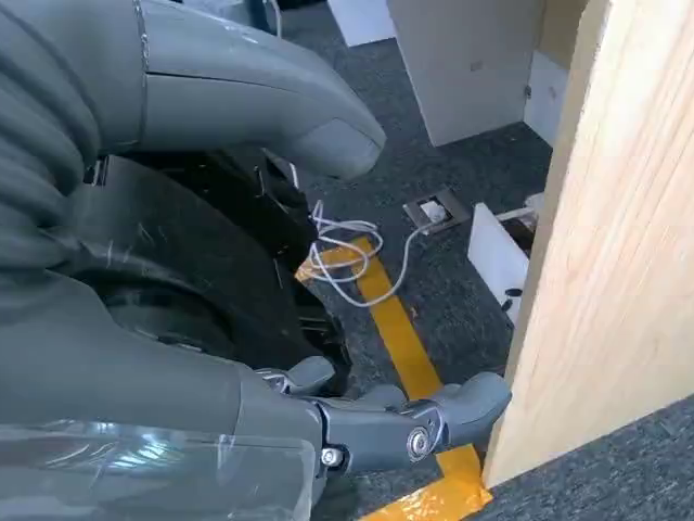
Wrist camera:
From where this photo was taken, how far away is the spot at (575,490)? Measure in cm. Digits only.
66.6
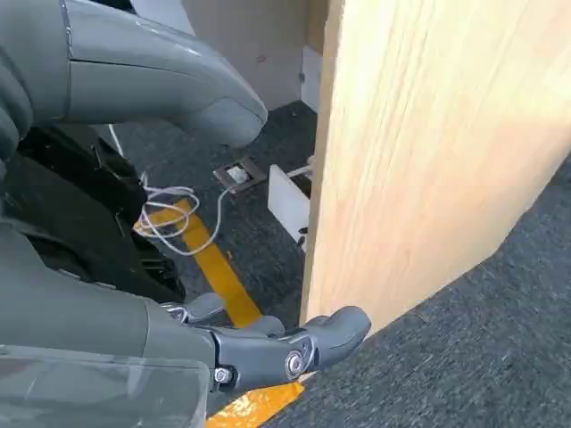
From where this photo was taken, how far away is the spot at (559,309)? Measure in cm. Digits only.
90.7
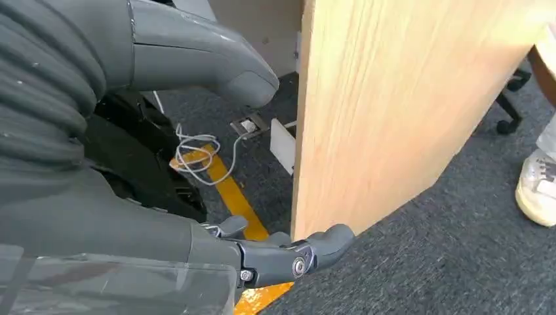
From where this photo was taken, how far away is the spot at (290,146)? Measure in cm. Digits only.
90.2
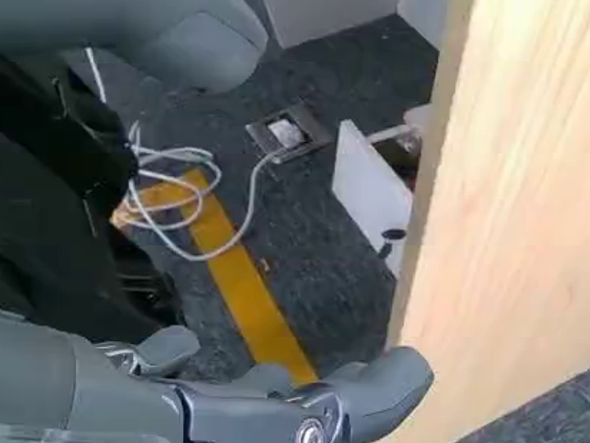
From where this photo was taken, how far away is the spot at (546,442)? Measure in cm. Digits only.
77.8
